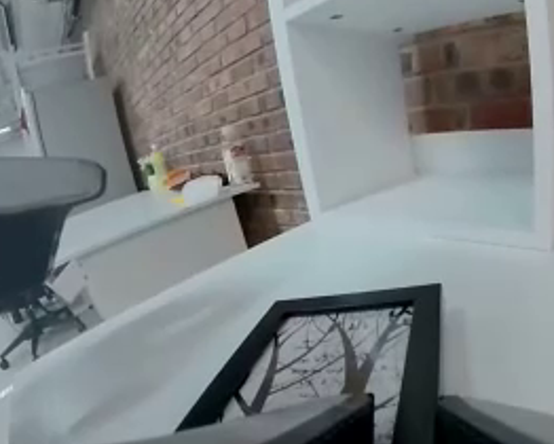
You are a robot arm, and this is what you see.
Seen from the camera, pixel <481, 237> lies at a depth of 22.8 cm.
Seen from the camera, pixel <379, 47> lies at a depth of 42.0 cm.
Seen from the camera, pixel <288, 421> lies at a depth of 8.9 cm.
Seen from the camera, pixel <531, 256> lies at a depth of 18.3 cm.
Seen from the camera, pixel <165, 123> lies at a depth of 159.9 cm.
